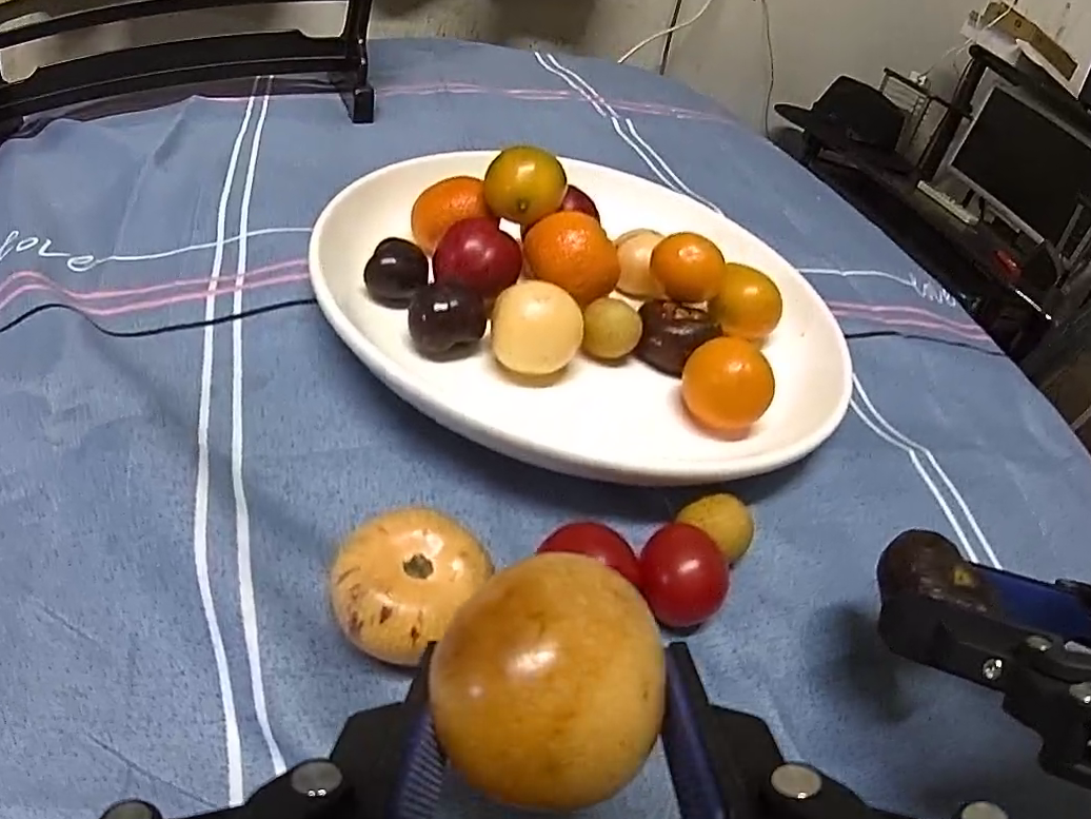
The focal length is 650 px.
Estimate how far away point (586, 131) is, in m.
0.475
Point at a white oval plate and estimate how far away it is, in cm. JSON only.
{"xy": [607, 424], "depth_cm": 25.2}
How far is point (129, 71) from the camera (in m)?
0.365
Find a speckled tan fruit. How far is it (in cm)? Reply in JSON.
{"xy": [401, 595], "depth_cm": 15.8}
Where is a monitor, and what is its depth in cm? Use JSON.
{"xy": [1039, 155], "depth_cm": 100.8}
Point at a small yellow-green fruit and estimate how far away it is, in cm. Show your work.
Pixel: (717, 523)
Edges: (694, 501), (750, 543)
Span in pixels = sqrt((750 - 694)^2 + (543 - 501)^2) = 70 px
Physical span: about 2.4 cm
Distance from the camera = focal length * physical span / span in pixels = 650 * 2.4 / 70 = 22.3 cm
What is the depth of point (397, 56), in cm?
54.9
